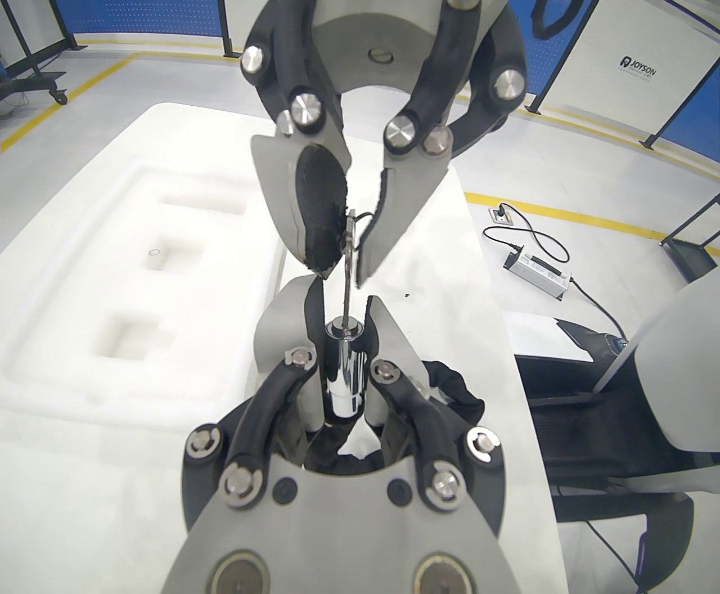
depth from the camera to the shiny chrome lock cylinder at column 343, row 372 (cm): 11.2
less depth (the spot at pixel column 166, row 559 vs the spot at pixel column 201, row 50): spot at pixel column 166, row 559
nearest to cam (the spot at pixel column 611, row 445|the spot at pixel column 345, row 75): spot at pixel column 345, row 75
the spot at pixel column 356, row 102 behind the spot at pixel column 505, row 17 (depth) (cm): 202.2
